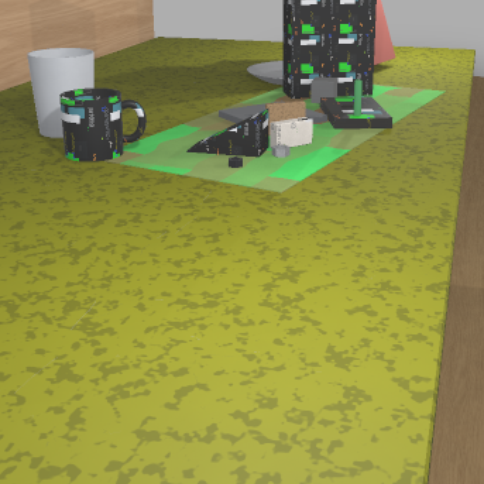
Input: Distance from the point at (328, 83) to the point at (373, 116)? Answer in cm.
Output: about 15 centimetres
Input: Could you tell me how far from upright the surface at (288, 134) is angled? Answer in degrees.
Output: about 0°
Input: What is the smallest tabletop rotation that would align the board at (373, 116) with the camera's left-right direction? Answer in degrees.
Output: about 87°
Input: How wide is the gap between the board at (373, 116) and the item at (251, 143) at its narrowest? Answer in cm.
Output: about 13 centimetres
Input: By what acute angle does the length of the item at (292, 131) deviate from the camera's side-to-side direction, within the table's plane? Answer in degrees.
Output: about 32°
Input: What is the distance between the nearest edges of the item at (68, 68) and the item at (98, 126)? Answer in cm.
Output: about 5 centimetres
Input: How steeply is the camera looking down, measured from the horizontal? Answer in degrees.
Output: about 23°
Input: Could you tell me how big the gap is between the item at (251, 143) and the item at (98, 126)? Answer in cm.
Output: about 6 centimetres
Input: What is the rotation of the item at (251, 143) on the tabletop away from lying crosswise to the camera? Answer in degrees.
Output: about 16°
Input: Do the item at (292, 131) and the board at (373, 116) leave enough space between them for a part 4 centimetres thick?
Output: yes
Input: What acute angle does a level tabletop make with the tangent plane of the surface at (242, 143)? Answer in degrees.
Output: about 90°
